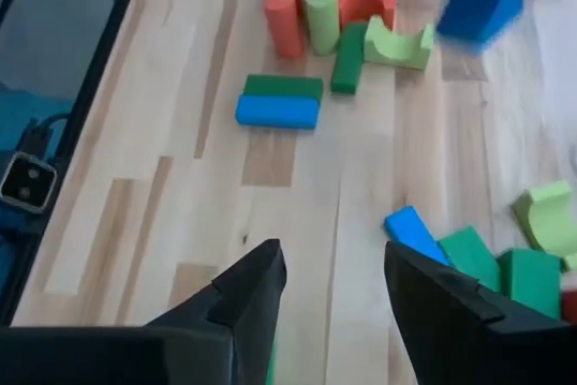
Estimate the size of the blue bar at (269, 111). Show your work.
Physical size ≈ 7.8 cm
Edges: (236, 110), (317, 113)
Size in pixels = √((317 − 236)² + (113 − 110)²) = 81 px
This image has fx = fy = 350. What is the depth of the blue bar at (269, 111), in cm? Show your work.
Depth = focal length × physical size ÷ size in pixels = 350 × 7.8 ÷ 81 = 33.7 cm
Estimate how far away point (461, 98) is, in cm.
31.5
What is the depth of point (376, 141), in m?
0.311
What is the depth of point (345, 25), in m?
0.345
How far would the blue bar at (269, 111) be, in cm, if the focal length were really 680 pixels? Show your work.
Depth = focal length × physical size ÷ size in pixels = 680 × 7.8 ÷ 81 = 65.5 cm
